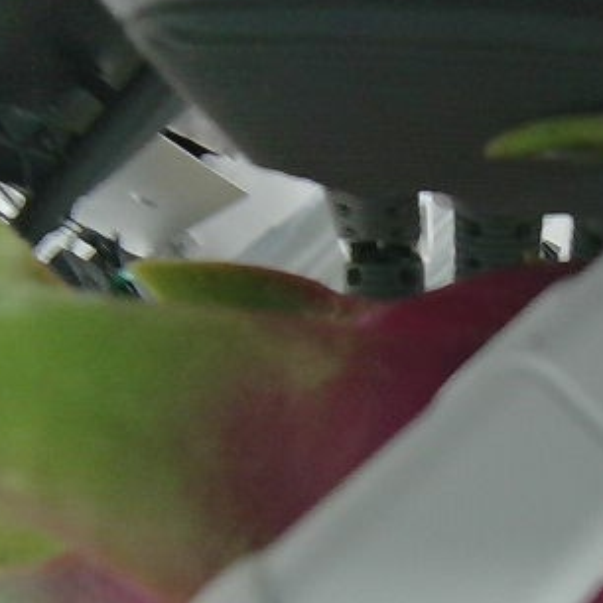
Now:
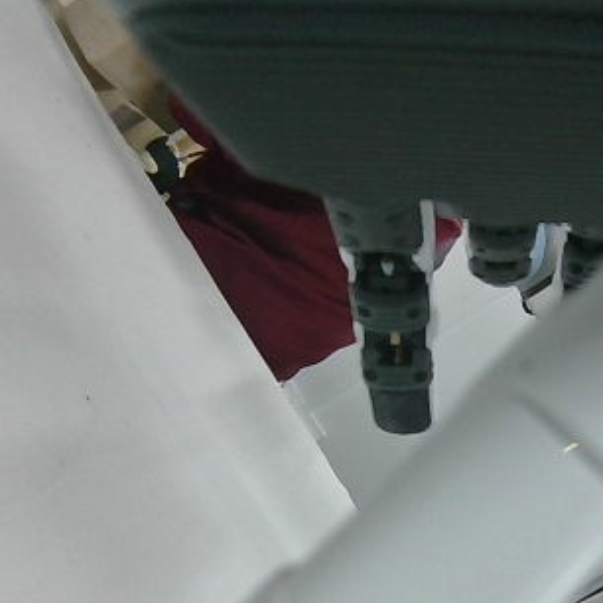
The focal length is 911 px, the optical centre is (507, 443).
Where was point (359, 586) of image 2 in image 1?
moved
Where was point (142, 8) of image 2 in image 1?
on the gripper
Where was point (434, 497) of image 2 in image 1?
moved
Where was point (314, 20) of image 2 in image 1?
on the gripper
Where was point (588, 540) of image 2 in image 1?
moved
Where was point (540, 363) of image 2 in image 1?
moved
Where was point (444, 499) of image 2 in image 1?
moved
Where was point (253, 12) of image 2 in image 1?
on the gripper
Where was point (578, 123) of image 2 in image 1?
moved
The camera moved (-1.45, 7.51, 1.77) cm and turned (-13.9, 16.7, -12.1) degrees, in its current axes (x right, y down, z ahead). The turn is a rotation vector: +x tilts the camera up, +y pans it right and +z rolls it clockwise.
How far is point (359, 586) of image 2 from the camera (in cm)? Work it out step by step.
In image 1: it moved, so can't triangulate
Depth by eye ≈ 7.4 cm
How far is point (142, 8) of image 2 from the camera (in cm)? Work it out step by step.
In image 1: it moves with the camera, so can't triangulate
Depth by eye ≈ 9.1 cm
